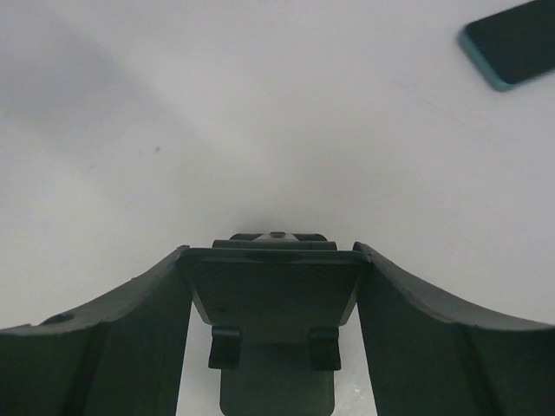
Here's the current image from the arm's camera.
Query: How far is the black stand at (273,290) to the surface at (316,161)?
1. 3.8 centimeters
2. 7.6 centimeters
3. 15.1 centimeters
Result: 3
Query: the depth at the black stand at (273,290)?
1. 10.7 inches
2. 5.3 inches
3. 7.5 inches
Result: 2
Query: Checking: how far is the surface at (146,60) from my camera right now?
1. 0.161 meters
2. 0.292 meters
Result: 2
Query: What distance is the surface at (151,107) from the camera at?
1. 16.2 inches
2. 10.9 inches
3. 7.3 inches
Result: 2
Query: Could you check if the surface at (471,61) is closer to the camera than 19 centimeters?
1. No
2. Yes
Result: 1
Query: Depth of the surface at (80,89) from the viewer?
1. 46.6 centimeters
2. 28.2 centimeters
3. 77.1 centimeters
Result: 2
